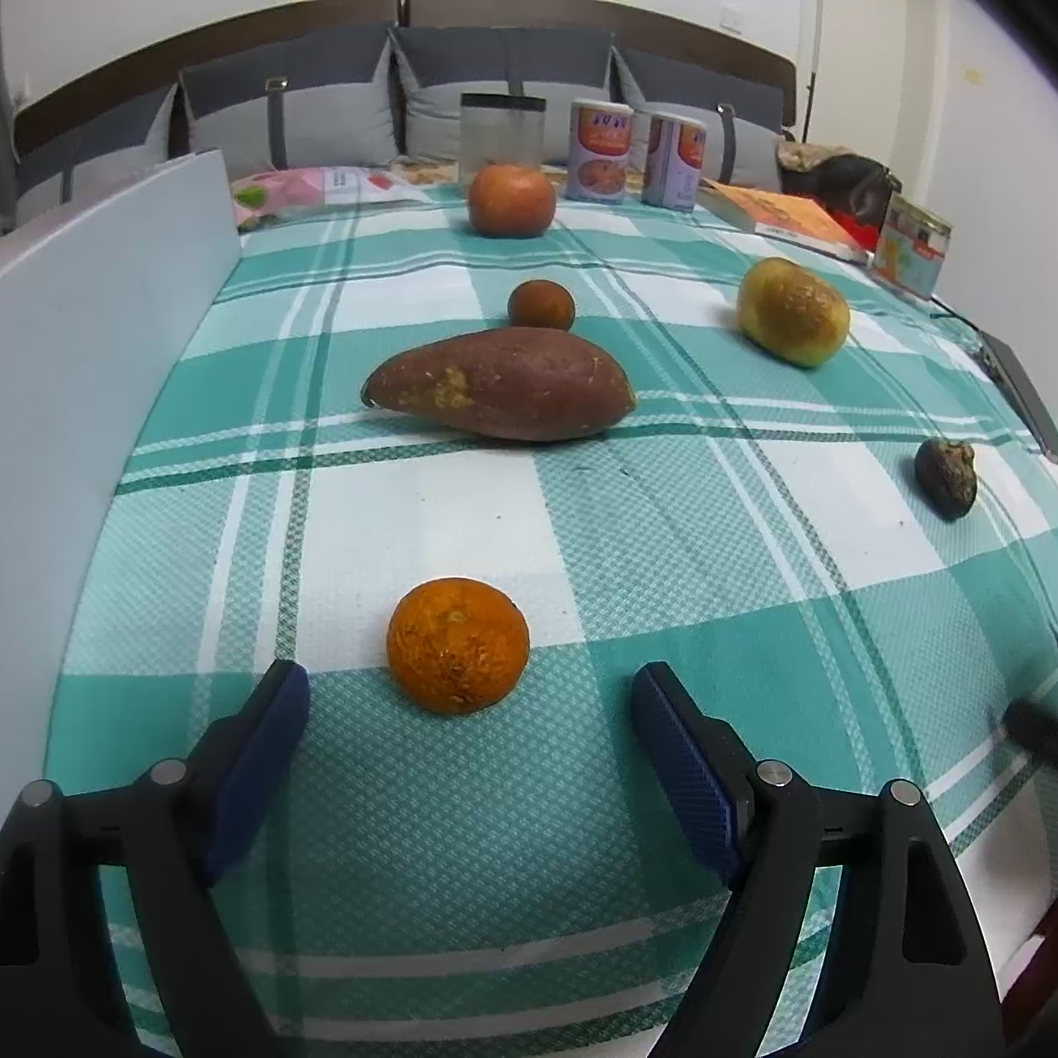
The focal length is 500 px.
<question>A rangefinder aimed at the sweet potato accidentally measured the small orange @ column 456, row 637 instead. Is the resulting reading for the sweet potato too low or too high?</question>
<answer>too low</answer>
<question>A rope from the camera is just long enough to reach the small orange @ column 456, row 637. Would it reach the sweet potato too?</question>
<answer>no</answer>
